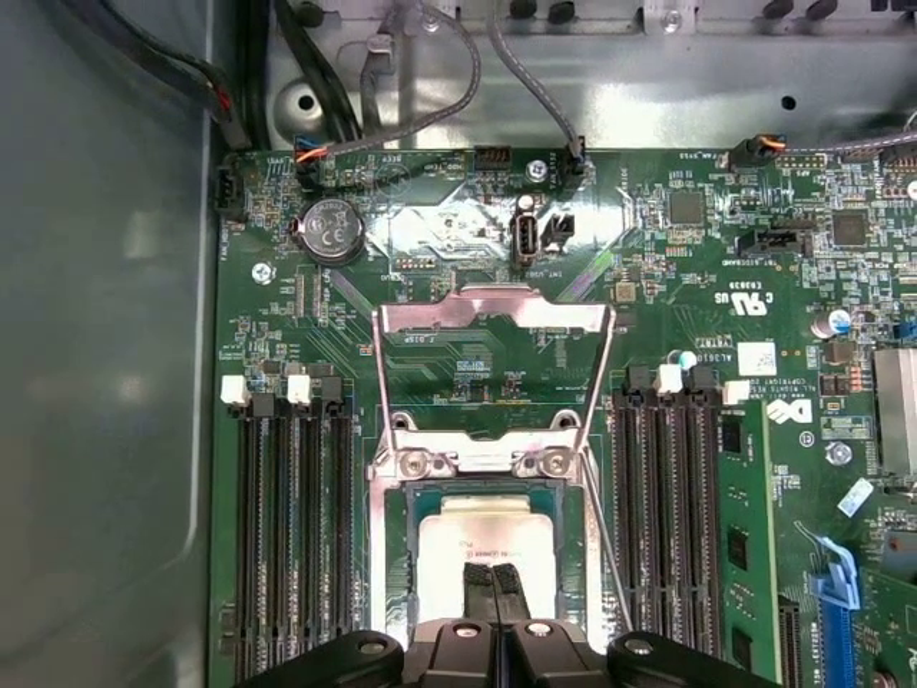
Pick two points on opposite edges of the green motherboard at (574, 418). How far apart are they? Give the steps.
Actual span ≈ 22.6 cm
Opposite edges: (215, 418), (886, 418)
Span in pixels = 886 - 215 = 671 px
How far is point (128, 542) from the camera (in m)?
0.146
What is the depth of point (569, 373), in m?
0.193
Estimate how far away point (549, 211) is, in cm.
19.8
